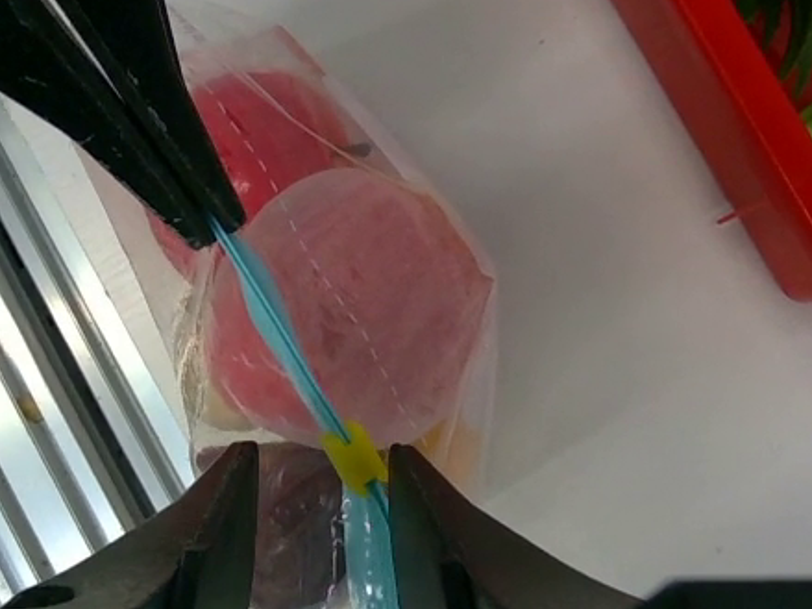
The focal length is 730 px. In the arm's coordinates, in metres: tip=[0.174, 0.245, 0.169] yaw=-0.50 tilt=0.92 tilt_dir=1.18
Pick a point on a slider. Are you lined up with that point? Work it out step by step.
Slider: pixel (359, 454)
Spot straight below the gripper: (326, 456)
Gap right in the image ≈ 0.007 m
Gap up in the image ≈ 0.000 m
Image right, in the arm's axes = (cos(yaw), sin(yaw)) = (cos(-0.50), sin(-0.50)) = (0.878, -0.479)
Image up, in the arm's axes = (-sin(yaw), cos(yaw)) = (0.479, 0.878)
Move = gap right * image right + gap up * image up = 0.007 * (0.878, -0.479) + 0.000 * (0.479, 0.878) = (0.006, -0.003) m
Target = tip + move = (0.174, 0.245) + (0.006, -0.003) = (0.180, 0.242) m
Distance to move = sqrt(0.006^2 + (-0.003)^2) = 0.007 m
Lined up (within 0.02 m)? 0.007 < 0.02, so yes
